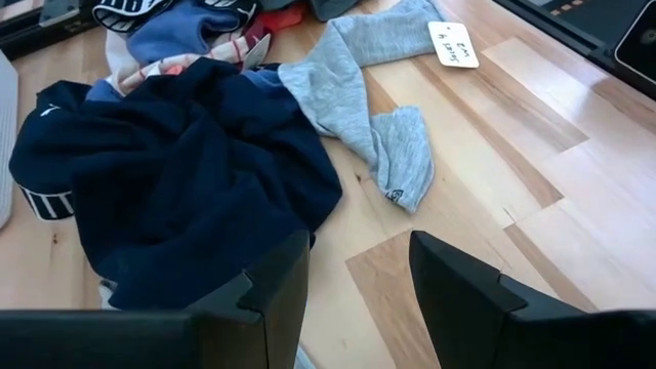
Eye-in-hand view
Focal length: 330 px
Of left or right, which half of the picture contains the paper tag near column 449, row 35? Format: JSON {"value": "right"}
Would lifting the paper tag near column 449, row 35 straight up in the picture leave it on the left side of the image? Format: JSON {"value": "no"}
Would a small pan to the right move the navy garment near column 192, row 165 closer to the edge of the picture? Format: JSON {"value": "yes"}
